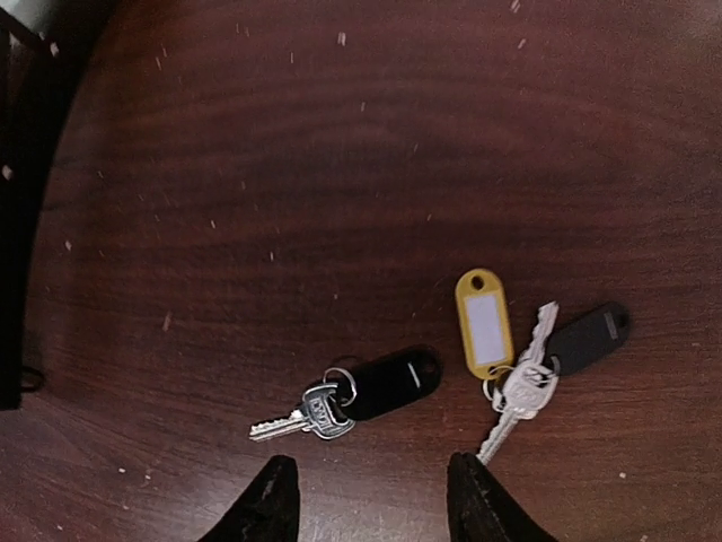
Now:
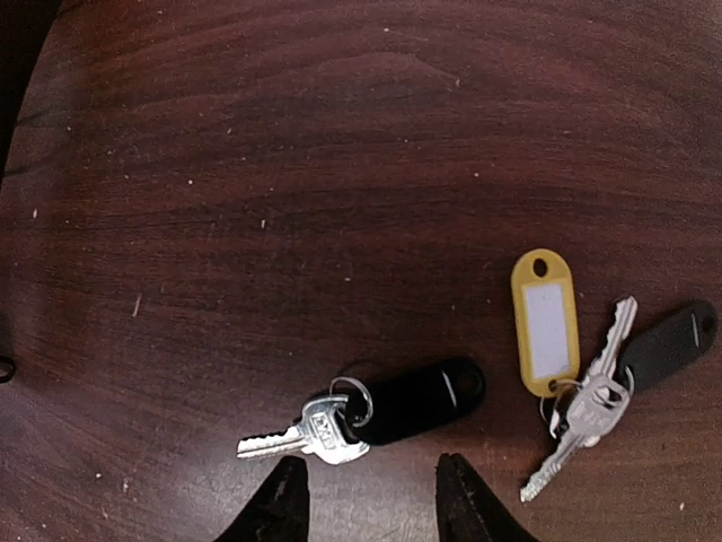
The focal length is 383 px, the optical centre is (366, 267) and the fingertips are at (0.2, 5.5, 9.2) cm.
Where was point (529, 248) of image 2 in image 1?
[469, 269]
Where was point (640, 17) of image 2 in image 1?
[564, 81]
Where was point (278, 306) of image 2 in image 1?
[283, 318]
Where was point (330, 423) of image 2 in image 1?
[324, 405]
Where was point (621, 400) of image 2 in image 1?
[549, 381]
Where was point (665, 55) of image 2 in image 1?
[582, 111]
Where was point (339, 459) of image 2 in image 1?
[331, 434]
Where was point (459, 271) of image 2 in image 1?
[417, 288]
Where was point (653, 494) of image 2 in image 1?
[593, 462]
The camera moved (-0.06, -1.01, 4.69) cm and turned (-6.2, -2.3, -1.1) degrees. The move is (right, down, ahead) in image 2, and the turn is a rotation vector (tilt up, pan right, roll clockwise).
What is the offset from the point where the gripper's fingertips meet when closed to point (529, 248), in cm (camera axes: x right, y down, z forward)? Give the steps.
In image 1: (469, 269)
Lens distortion: too large to triangulate
Estimated depth ≈ 12.0 cm
Right of the camera ≈ 5.5 cm
Down from the camera ≈ -0.6 cm
From the fingertips = (right, down, depth) - fingertips = (5.5, -0.6, 12.0) - (0.2, 5.5, 9.2) = (5.3, -6.1, 2.8) cm
Would closing now pinch that exact spot? no
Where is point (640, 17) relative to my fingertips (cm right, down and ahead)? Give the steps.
In image 1: (564, 81)
Lens distortion: too large to triangulate
Estimated depth ≈ 11.5 cm
Right of the camera ≈ 12.3 cm
Down from the camera ≈ -11.2 cm
From the fingertips = (right, down, depth) - fingertips = (12.3, -11.2, 11.5) - (0.2, 5.5, 9.2) = (12.1, -16.7, 2.3) cm
Would closing now pinch that exact spot? no
